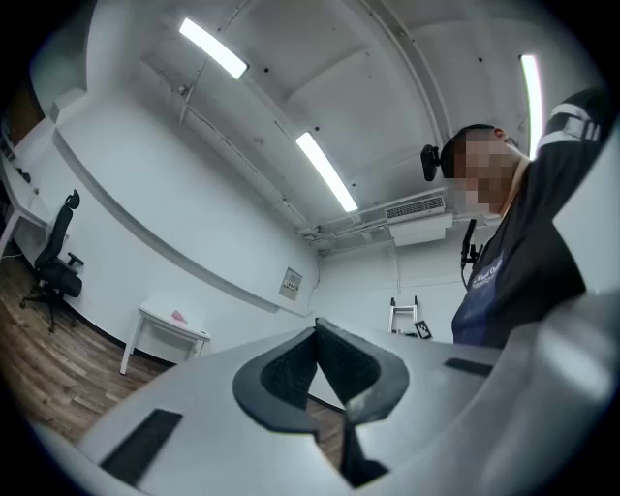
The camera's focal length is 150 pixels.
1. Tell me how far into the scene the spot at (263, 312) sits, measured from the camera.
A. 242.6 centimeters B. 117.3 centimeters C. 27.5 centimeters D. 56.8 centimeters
A
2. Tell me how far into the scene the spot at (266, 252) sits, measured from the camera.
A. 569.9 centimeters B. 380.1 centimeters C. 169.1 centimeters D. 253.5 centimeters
D
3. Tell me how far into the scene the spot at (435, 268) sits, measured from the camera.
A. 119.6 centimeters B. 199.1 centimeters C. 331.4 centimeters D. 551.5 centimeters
B
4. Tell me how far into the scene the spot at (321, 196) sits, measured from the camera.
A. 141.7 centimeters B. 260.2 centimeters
B
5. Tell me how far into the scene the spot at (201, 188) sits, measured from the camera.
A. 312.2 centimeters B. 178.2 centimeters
B
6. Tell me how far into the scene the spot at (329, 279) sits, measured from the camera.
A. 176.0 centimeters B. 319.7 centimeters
B
